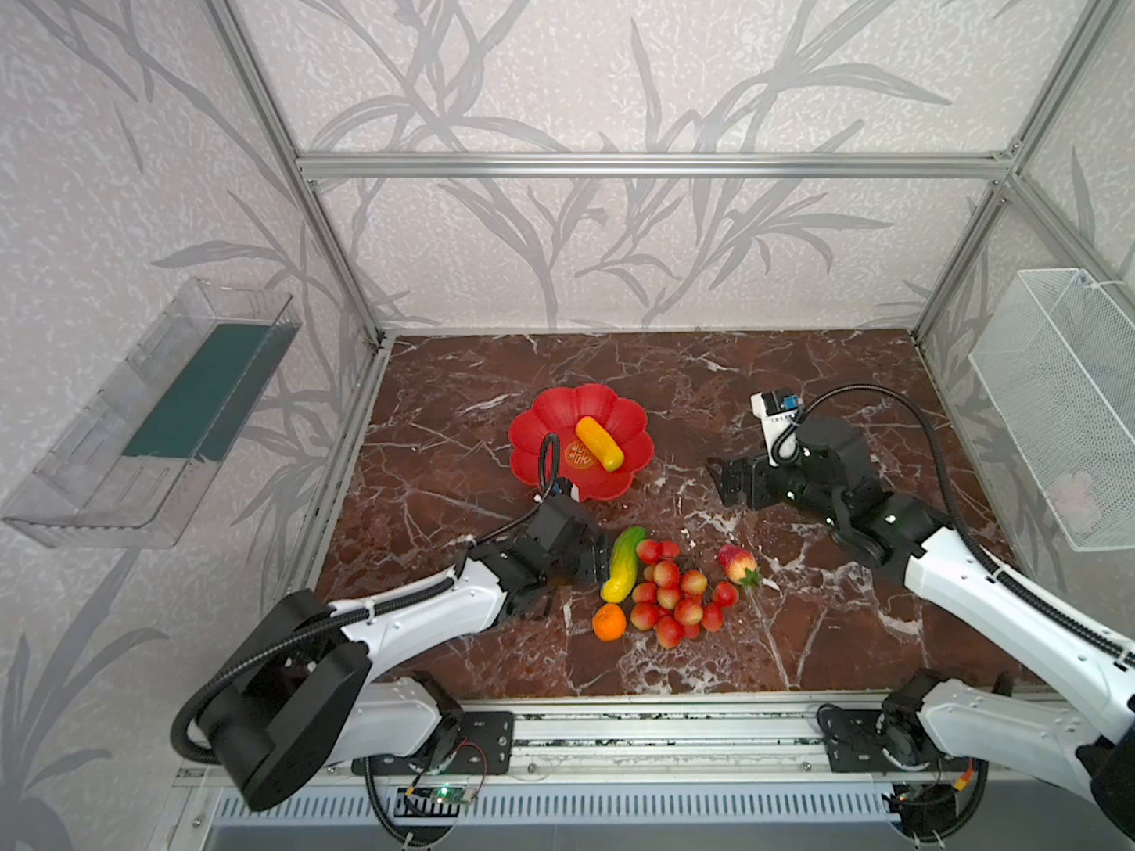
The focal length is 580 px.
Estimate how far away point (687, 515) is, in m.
0.974
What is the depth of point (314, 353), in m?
1.062
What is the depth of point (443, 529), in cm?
95.1
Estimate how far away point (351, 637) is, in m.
0.456
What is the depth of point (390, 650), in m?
0.485
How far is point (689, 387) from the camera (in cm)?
115.2
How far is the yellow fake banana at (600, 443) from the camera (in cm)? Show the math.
Opposite edges: (580, 418), (619, 468)
Actual span ~ 11.9 cm
Apparent span = sqrt((619 - 580)**2 + (468 - 418)**2) = 63 px
Depth = focal length * actual span / apparent span = 580 * 11.9 / 63 = 109.6 cm
